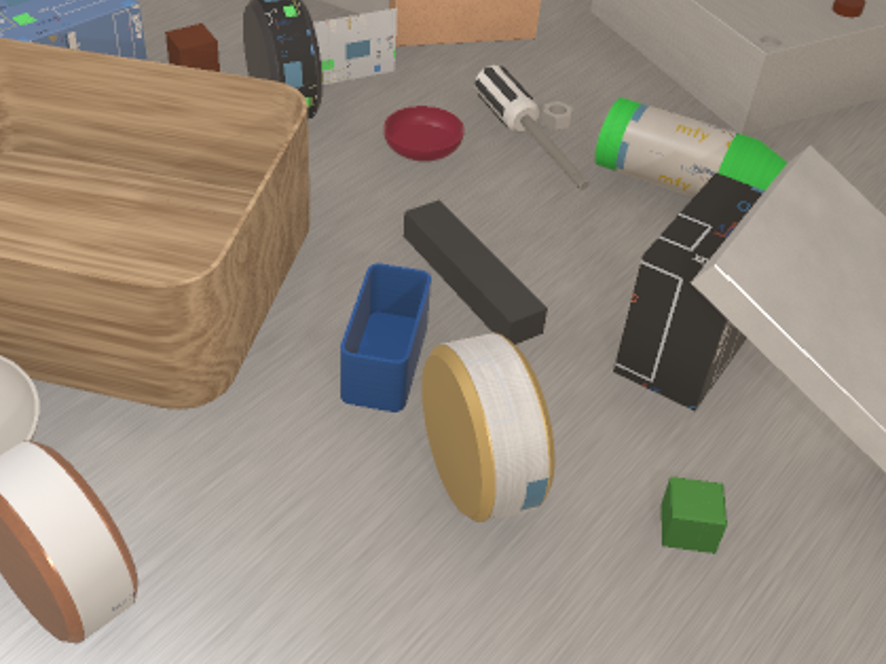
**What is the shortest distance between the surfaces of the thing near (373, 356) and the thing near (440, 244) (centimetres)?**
About 2.9 cm

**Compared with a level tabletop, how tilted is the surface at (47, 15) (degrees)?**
About 0°

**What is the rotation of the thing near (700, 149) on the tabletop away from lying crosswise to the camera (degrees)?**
About 28°

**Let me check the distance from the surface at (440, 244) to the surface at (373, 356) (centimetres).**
About 8.9 cm

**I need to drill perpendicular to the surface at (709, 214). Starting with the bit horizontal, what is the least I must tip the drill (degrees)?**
About 90°

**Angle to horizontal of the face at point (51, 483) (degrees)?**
About 9°

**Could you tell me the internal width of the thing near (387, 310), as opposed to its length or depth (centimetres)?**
About 3.2 cm

